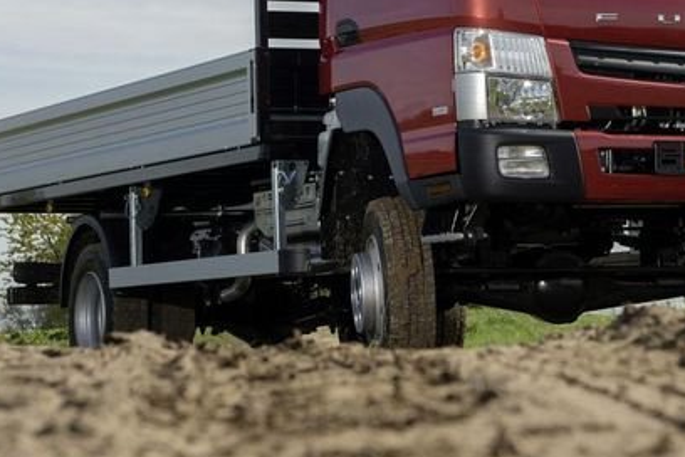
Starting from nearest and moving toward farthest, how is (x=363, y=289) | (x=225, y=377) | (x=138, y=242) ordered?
(x=225, y=377)
(x=363, y=289)
(x=138, y=242)

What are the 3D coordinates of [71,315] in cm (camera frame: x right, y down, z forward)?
(-228, 72, 1655)

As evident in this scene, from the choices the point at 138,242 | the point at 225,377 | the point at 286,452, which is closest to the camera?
the point at 286,452

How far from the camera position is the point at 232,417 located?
7.41 m

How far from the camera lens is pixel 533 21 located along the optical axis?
9.91 meters

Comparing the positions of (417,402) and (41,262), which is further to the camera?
(41,262)

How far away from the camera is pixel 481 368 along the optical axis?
8.32 metres

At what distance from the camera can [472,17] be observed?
9.95 m

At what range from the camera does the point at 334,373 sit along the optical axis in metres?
8.70

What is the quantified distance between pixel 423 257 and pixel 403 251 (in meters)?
0.12

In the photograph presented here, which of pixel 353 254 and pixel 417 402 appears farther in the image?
pixel 353 254

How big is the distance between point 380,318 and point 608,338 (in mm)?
1455

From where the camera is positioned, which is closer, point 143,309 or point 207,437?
point 207,437

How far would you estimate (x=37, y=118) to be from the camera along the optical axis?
16349 millimetres

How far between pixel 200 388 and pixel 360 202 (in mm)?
3423

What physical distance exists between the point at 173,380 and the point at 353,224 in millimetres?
3128

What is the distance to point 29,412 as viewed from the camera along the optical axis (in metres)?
7.37

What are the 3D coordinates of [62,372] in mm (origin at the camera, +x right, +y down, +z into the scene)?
(-1302, 667, 9197)

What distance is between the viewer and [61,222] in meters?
32.8

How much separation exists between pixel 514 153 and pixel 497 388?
2.74 metres

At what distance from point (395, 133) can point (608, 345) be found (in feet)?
6.17

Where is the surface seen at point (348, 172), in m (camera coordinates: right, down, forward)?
(0.04, -0.34, 11.61)

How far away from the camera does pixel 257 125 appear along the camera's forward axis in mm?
12426
